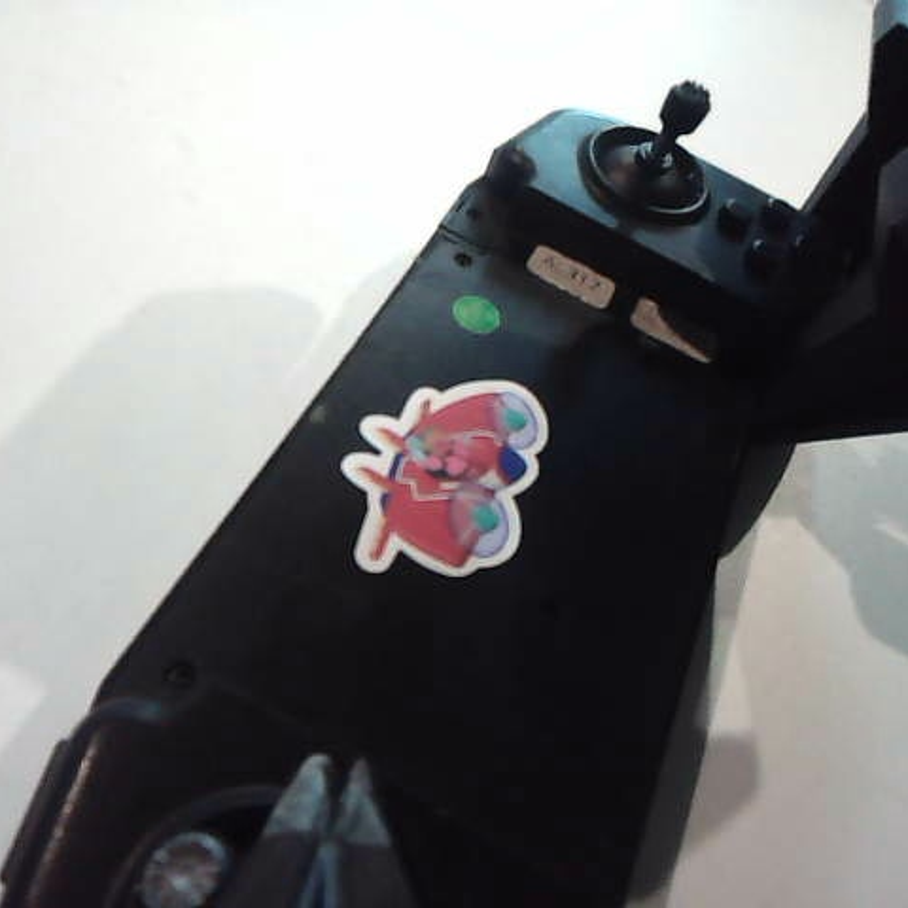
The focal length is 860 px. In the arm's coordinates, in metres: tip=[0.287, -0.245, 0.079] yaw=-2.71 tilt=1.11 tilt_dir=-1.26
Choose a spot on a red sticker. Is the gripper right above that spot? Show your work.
Red sticker: pixel (451, 464)
Where the gripper would land: (276, 873)
Offset right in the image: about 0.020 m
Offset up in the image: about 0.063 m
Image right, in the arm's axes = (cos(yaw), sin(yaw)) = (cos(-2.71), sin(-2.71)) = (-0.908, -0.418)
Image up, in the arm's axes = (-sin(yaw), cos(yaw)) = (0.418, -0.908)
Move = offset right * image right + offset up * image up = 0.020 * (-0.908, -0.418) + 0.063 * (0.418, -0.908) = (0.008, -0.066) m
Goal = tip + move = (0.287, -0.245) + (0.008, -0.066) = (0.295, -0.311) m
Distance to move = sqrt(0.008^2 + (-0.066)^2) = 0.066 m
Lined up (within 0.02 m)? 0.066 >= 0.02, so no
